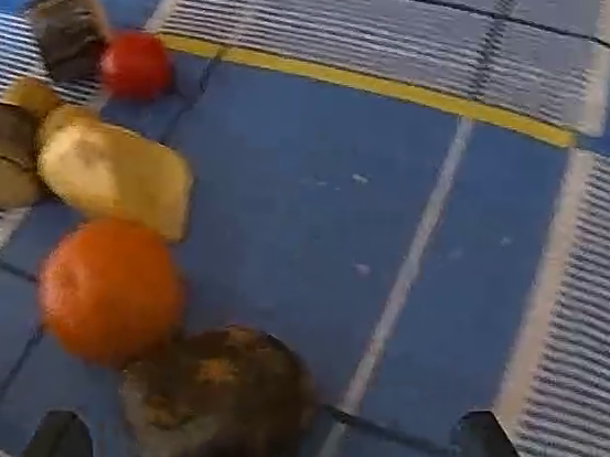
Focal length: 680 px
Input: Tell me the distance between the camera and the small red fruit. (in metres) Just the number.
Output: 0.233
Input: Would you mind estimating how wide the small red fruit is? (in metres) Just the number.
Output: 0.026
